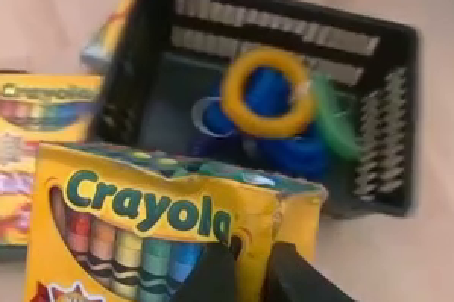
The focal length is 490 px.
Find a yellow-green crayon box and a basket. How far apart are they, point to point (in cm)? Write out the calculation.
Yellow-green crayon box: pixel (32, 108), depth ≈ 26.1 cm
Basket: pixel (201, 18), depth ≈ 28.5 cm
Gap in the image plane ≈ 10.5 cm
Depth gap = 28.5 − 26.1 = 2.4 cm
Total distance = √(gap in the image plane² + depth gap²) = √(10.5² + 2.4²) = 10.8 cm
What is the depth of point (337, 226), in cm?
27.6
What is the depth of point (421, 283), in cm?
26.7
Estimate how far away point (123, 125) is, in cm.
26.0
